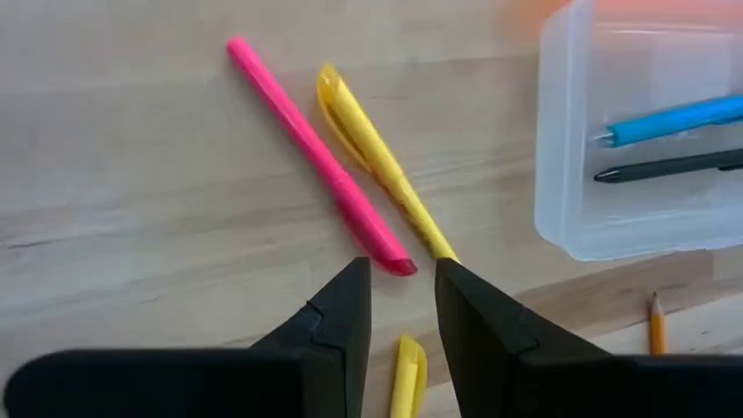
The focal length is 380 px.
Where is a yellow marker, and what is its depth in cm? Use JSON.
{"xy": [411, 375], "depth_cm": 20.6}
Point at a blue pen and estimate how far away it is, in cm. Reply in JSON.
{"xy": [718, 110], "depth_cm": 23.0}
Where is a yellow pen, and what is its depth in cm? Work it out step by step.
Position in the image: (346, 117)
Edge pixels: (373, 175), (396, 160)
Span in the image = sqrt((396 - 373)^2 + (175 - 160)^2) = 27 px
Actual span ≈ 1.4 cm
Distance from the camera = focal length * actual span / span in the image = 380 * 1.4 / 27 = 19.7 cm
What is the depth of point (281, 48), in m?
0.17
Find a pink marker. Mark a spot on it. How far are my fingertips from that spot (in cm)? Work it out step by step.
Where the fingertips would meet: pixel (408, 278), depth ≈ 11.0 cm
Pink marker: pixel (377, 239), depth ≈ 19.1 cm
Ahead = object depth - fingertip depth = 19.1 - 11.0 = 8.1 cm
Right of the fingertips ≈ -0.8 cm
Down from the fingertips ≈ -0.5 cm
Distance = sqrt(ahead^2 + right^2 + down^2) = sqrt(8.1^2 + (-0.8)^2 + (-0.5)^2) = 8.2 cm
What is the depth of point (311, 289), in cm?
19.4
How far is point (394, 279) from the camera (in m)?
0.21
